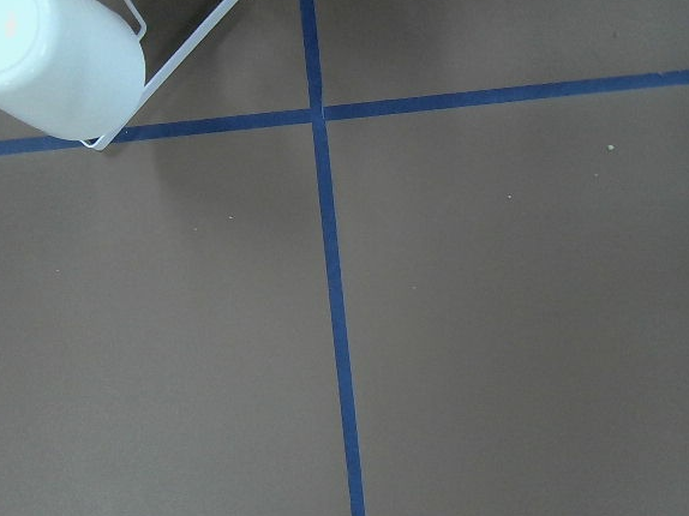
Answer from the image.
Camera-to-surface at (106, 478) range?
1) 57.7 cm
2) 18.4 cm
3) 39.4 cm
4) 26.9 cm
3
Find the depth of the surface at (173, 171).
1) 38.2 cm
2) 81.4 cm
1
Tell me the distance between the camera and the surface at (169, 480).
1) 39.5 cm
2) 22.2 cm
1
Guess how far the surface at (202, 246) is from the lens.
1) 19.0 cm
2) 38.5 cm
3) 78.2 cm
2
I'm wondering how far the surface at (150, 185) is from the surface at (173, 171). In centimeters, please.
1.9 cm
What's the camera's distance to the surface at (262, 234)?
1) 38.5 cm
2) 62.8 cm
1
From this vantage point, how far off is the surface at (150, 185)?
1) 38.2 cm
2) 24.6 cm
1
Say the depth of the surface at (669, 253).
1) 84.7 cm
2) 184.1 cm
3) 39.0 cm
3
